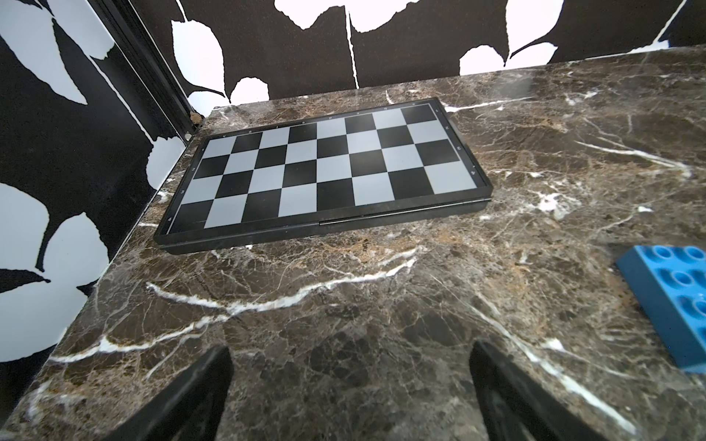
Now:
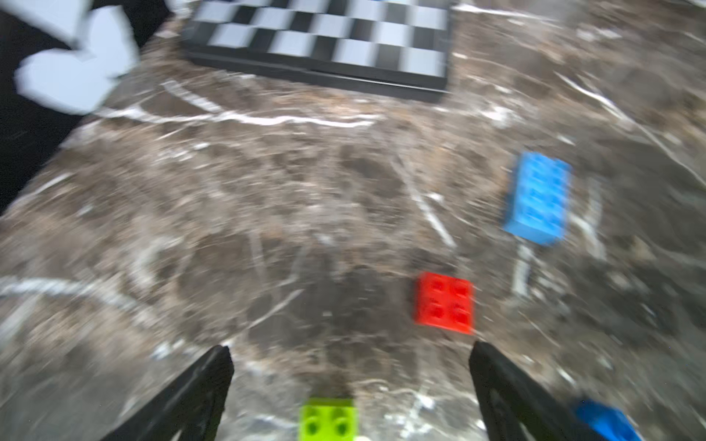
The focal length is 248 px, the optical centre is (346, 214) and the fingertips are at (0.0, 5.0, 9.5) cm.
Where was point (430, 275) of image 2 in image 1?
out of view
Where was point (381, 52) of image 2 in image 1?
[402, 180]
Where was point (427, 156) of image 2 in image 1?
[507, 283]
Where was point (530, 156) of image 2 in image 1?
[642, 250]
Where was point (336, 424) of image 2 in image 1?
out of view
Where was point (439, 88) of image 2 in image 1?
[482, 197]
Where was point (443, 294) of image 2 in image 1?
out of view
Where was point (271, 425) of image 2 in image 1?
out of view
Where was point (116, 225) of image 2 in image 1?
out of view
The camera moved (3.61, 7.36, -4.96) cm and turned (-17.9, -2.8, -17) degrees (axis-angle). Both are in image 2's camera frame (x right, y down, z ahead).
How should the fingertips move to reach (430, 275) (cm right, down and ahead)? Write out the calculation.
Match in image 1: out of view, so can't triangulate
Depth by eye ≈ 17.1 cm
Right of the camera ≈ 5.7 cm
Down from the camera ≈ 4.0 cm
Offset = (right, down, depth) - fingertips = (5.7, 4.0, 17.1) - (0.0, 5.0, 9.5) = (5.7, -1.0, 7.6) cm
Would the fingertips close on that exact spot? no
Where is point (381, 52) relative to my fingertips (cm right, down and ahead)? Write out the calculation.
Match in image 1: (402, 180)
Lens distortion: small, but non-square pixels can throw off triangulation
Depth by eye ≈ 23.9 cm
Right of the camera ≈ 3.4 cm
Down from the camera ≈ -14.6 cm
Offset = (right, down, depth) - fingertips = (3.4, -14.6, 23.9) - (0.0, 5.0, 9.5) = (3.4, -19.6, 14.4) cm
Would the fingertips close on that exact spot? no
